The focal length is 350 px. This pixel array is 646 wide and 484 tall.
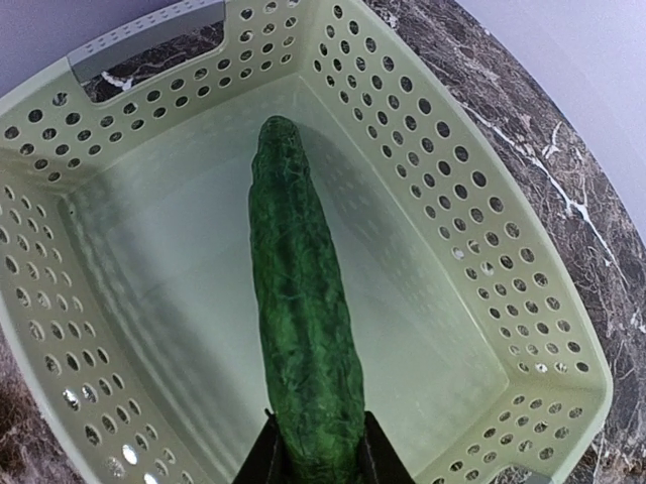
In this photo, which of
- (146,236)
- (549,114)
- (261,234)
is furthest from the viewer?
(549,114)

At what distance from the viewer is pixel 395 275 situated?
0.20 metres

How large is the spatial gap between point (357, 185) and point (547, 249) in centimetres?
11.9

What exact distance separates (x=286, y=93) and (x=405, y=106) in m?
0.09

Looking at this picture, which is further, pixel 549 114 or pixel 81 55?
pixel 549 114

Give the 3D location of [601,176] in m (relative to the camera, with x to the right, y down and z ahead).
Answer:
(0.314, -0.073, 0.283)

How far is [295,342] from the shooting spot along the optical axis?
0.285 ft

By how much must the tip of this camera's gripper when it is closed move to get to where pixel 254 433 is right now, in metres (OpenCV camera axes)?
(-0.035, 0.049, 0.075)

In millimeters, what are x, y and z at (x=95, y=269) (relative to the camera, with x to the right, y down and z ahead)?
(-125, 15, 170)

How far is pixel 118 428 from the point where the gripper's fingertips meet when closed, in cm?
9.0

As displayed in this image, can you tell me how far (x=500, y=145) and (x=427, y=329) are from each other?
16.9 cm

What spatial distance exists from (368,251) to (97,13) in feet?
0.99

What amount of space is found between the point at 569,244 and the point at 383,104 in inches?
8.34

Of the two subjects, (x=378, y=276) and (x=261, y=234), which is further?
(x=378, y=276)

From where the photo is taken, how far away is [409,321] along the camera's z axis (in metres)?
0.20

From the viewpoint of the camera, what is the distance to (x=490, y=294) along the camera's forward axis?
188mm

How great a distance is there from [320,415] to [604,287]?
323 mm

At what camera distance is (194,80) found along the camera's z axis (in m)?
0.17

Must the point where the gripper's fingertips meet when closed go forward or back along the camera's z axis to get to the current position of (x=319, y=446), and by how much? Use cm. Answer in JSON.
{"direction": "back", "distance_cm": 1.8}

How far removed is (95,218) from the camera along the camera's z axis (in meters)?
0.18

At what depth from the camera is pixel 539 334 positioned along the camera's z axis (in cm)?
16.2

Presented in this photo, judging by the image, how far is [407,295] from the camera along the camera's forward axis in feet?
0.66

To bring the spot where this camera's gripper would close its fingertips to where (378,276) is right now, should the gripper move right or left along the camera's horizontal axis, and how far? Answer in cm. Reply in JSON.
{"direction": "right", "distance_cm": 3.5}

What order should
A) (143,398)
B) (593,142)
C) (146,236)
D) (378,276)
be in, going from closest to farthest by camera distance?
(143,398), (146,236), (378,276), (593,142)

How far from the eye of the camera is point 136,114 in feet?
0.55

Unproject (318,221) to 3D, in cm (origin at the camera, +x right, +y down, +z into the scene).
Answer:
(0.1, -0.7, 11.5)

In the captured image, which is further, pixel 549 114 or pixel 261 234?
pixel 549 114
